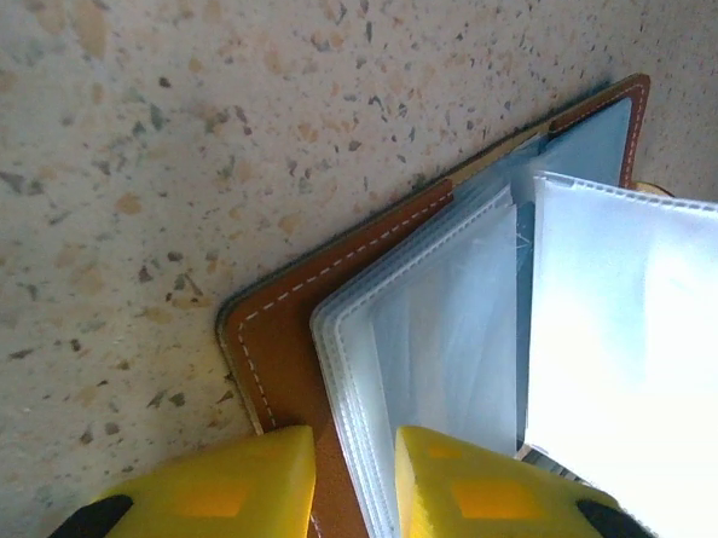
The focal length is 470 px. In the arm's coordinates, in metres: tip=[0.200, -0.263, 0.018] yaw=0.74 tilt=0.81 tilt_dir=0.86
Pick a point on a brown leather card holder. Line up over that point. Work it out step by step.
Brown leather card holder: pixel (276, 337)
Going straight down, the gripper lands at: (352, 449)
Gap right in the image ≈ -0.012 m
Gap up in the image ≈ 0.027 m
Image right, in the arm's axes = (cos(yaw), sin(yaw)) = (cos(0.74), sin(0.74)) = (0.738, 0.674)
Image up, in the arm's axes = (-sin(yaw), cos(yaw)) = (-0.674, 0.738)
Move = gap right × image right + gap up × image up = -0.012 × (0.738, 0.674) + 0.027 × (-0.674, 0.738) = (-0.027, 0.012) m
Goal = tip + move = (0.200, -0.263) + (-0.027, 0.012) = (0.173, -0.251) m
Length of the move = √((-0.027)² + 0.012²) = 0.030 m
Lined up before the move (within 0.02 m)? 0.030 ≥ 0.02, so no
